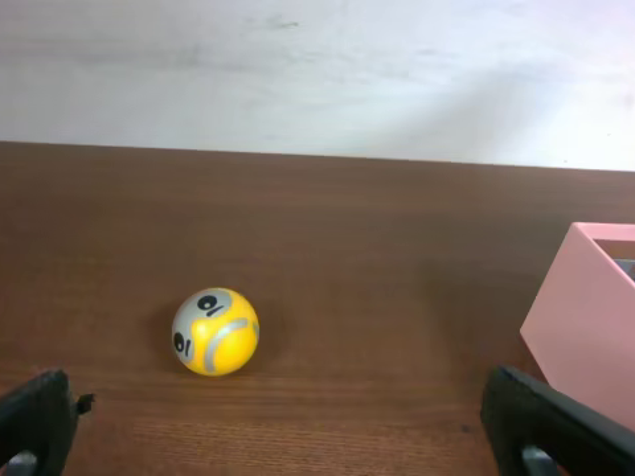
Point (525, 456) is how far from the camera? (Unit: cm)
approximately 8.5 cm
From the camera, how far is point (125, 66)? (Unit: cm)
approximately 55.2 cm
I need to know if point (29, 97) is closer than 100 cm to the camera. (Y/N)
Y
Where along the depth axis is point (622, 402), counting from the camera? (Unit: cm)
approximately 24.6 cm
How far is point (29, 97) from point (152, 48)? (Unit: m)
approximately 0.199 m
